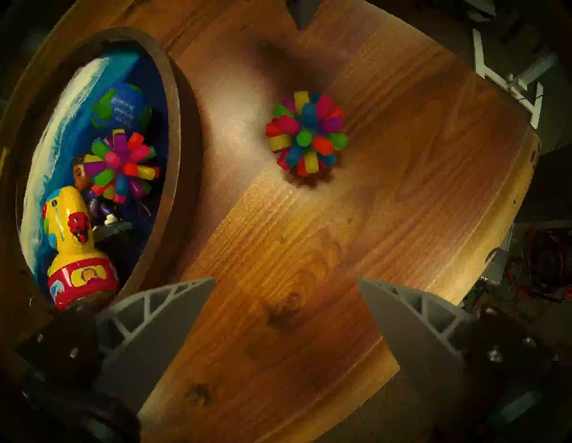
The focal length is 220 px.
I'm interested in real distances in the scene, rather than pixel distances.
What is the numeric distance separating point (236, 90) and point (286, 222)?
16.6 centimetres

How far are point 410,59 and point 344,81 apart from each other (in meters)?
0.089

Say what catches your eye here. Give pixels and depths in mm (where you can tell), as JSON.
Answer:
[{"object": "yellow toy flashlight", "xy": [74, 244], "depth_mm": 179}, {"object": "small doll", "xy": [81, 176]}]

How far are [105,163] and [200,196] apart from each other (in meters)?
0.100

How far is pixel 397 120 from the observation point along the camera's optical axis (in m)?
0.221

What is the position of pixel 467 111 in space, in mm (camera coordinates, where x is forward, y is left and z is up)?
(211, -212, 129)

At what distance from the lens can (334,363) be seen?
0.735ft

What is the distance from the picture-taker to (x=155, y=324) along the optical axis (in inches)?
2.67

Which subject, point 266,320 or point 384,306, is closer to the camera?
point 384,306

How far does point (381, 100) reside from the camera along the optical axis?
22.3 cm

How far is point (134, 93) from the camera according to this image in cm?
19.2

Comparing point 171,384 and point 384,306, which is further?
point 171,384

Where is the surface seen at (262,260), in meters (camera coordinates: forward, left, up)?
(0.235, 0.024, -0.042)

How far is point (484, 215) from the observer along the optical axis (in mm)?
208

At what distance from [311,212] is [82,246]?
23.7cm

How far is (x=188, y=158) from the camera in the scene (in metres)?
0.212

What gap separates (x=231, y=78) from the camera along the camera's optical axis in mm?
242
